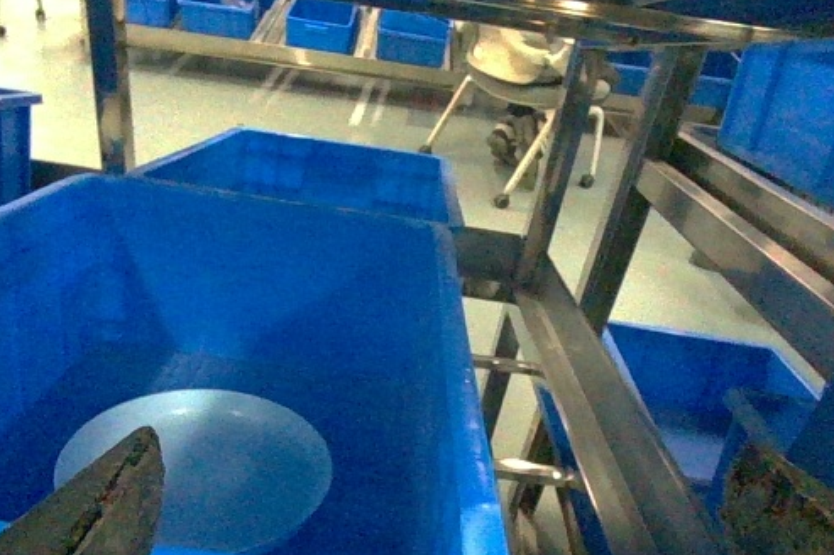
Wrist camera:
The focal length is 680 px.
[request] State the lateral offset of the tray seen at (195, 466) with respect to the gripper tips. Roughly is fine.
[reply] Left by 149 mm.
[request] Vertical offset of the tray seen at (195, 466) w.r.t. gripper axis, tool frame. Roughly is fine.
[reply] Down by 279 mm.
